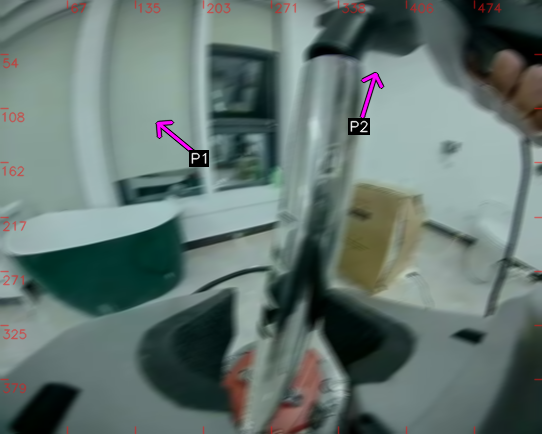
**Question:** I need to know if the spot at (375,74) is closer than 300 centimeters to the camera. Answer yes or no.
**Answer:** Yes

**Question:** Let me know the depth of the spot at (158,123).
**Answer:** Its depth is about 109 centimeters.

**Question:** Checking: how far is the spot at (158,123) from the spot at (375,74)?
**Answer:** The distance is about 271 centimeters.

